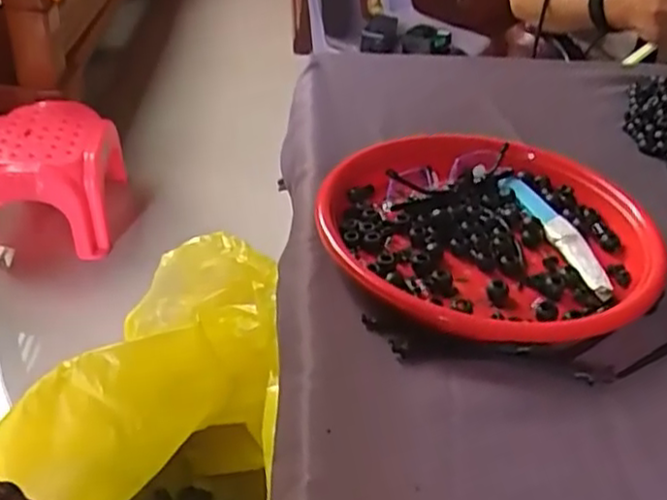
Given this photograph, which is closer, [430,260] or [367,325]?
[367,325]

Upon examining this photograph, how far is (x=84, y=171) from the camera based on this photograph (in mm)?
1319

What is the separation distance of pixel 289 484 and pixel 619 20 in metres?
0.913

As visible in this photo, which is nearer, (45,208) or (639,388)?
(639,388)

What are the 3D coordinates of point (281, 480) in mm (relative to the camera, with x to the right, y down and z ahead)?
(-29, 129, 389)

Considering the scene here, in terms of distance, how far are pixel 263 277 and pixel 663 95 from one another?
51.5 centimetres

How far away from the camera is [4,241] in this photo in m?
1.295

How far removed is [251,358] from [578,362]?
0.926ft

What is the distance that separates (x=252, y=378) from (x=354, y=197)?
0.192 metres

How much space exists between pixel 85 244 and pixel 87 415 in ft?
2.694

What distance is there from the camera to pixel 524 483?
1.280 feet

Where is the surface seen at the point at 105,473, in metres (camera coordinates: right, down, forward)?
(-0.196, 0.192, 0.587)

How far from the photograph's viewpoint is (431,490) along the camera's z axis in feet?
1.245

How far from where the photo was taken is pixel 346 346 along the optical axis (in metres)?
0.465

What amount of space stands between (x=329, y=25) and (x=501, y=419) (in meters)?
1.767

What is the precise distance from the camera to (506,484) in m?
0.388

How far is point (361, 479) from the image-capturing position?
0.379 metres

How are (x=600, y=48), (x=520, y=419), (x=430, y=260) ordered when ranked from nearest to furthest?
(x=520, y=419) < (x=430, y=260) < (x=600, y=48)

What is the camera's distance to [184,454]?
29.86 inches

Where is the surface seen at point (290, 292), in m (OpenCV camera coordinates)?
(-0.033, 0.032, 0.531)

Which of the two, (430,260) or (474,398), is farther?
(430,260)

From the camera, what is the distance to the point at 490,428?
41.6 centimetres

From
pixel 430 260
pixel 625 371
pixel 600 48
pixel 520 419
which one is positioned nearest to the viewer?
pixel 520 419
